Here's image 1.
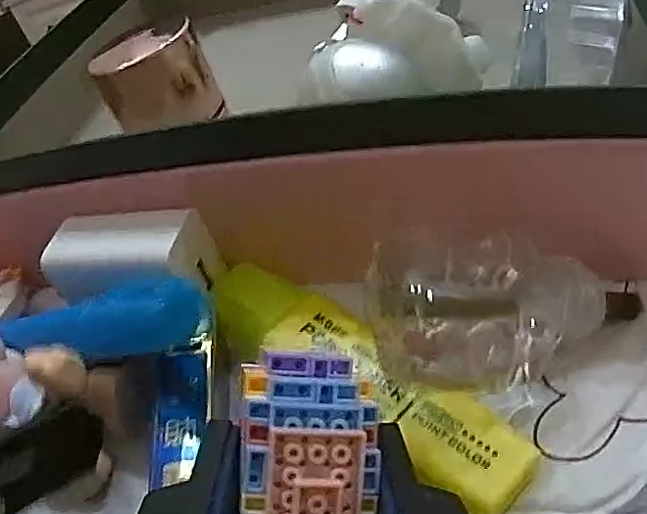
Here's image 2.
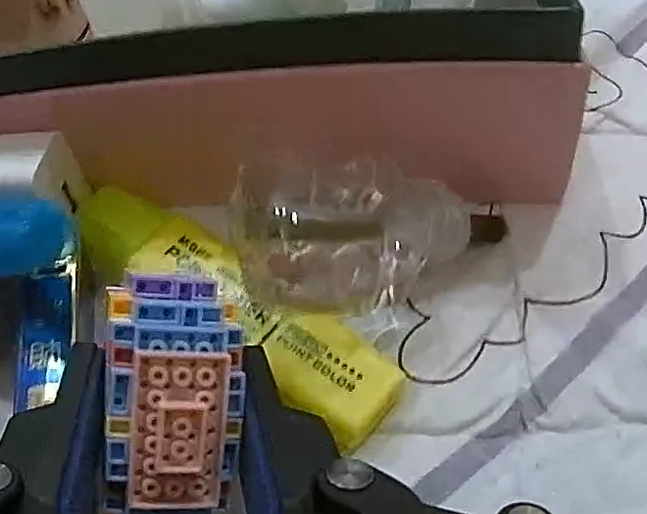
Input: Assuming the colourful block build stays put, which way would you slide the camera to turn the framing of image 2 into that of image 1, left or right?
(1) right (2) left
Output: 2
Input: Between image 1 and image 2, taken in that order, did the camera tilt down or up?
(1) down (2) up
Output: 1
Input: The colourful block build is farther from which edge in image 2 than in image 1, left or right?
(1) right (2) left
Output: 1
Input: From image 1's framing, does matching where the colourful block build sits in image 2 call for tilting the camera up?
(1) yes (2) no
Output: 2
